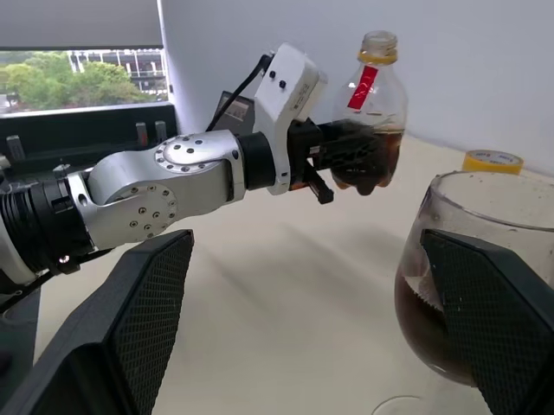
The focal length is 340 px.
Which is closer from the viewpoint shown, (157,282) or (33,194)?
(157,282)

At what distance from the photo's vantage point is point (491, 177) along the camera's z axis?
16.7 cm

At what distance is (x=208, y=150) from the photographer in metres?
0.264

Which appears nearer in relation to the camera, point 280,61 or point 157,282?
point 157,282

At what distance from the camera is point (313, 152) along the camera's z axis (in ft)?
0.967

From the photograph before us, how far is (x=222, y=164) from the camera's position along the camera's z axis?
0.863ft

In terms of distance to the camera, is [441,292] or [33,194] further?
[33,194]

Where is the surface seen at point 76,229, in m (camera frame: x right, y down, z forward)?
(-0.135, 0.016, 0.234)

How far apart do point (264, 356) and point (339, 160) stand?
184 millimetres

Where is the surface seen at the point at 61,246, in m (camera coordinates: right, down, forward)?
(-0.145, 0.027, 0.234)

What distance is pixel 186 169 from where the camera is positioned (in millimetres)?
253

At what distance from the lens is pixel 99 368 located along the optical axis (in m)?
0.058

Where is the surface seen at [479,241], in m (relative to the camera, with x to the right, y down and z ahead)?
(0.053, 0.009, 0.087)

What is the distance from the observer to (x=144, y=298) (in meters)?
0.069

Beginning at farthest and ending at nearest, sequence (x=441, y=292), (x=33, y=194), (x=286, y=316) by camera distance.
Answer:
(x=286, y=316), (x=33, y=194), (x=441, y=292)

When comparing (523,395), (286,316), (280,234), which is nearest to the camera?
(523,395)

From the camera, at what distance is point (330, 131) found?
0.302 m

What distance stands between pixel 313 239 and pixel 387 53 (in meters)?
0.240

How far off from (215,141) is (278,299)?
174 millimetres

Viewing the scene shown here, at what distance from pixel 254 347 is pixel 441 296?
23.4 centimetres

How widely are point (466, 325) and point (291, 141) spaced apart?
0.709ft

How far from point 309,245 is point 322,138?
0.178 meters

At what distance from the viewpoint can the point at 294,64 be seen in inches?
9.49
